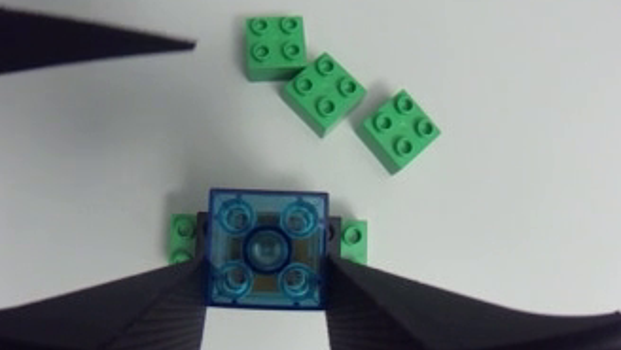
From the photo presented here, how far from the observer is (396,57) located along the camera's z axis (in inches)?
9.78

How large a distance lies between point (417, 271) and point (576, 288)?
0.379 feet

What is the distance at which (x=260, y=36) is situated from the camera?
22.2 cm

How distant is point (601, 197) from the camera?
24.6 centimetres

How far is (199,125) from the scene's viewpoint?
0.753 ft

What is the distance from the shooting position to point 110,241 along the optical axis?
0.213 m

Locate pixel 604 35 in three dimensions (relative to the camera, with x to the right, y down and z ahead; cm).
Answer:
(23.8, -10.6, 27.3)

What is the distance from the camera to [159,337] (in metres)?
0.064

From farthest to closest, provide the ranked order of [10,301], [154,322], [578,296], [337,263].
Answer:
[578,296] > [10,301] > [337,263] > [154,322]

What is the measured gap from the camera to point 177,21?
0.240 meters

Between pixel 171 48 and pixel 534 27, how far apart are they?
26.2 cm

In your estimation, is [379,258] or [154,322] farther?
[379,258]

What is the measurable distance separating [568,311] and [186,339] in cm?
24.8

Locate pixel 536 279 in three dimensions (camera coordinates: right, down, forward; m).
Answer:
(0.138, 0.064, 0.232)

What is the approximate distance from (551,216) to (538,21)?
138mm

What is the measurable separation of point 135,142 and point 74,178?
0.137 feet

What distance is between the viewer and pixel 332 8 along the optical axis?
25.1 cm

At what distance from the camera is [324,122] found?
0.712 feet

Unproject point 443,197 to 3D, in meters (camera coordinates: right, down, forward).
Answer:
(0.075, 0.013, 0.235)

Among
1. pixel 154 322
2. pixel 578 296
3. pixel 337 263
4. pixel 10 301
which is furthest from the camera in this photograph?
pixel 578 296

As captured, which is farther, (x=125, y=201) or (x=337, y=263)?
(x=125, y=201)

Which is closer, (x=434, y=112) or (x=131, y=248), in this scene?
(x=131, y=248)

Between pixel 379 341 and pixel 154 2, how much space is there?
246 millimetres
